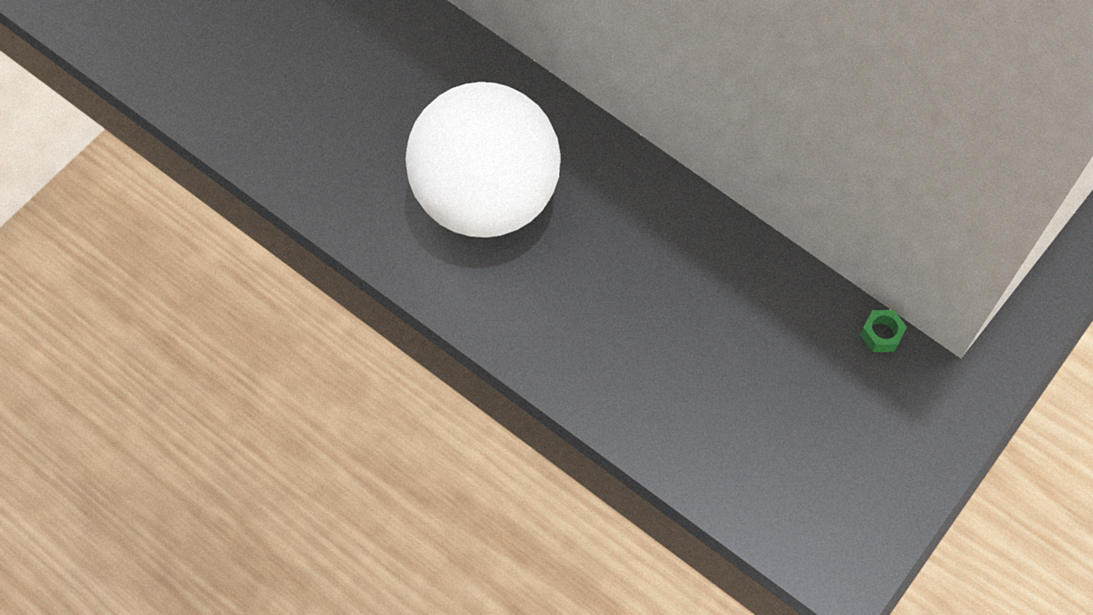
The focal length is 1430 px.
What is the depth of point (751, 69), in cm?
33.4
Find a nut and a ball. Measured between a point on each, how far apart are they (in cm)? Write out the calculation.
Nut: at (890, 321), depth ≈ 36.9 cm
Ball: at (482, 159), depth ≈ 35.1 cm
Offset in the image plane ≈ 11.2 cm
Depth offset = 36.9 − 35.1 = 1.8 cm
Straight-line distance = √(offset in the image plane² + depth offset²) = √(11.2² + 1.8²) = 11.3 cm
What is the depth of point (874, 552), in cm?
34.7
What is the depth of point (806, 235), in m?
0.375
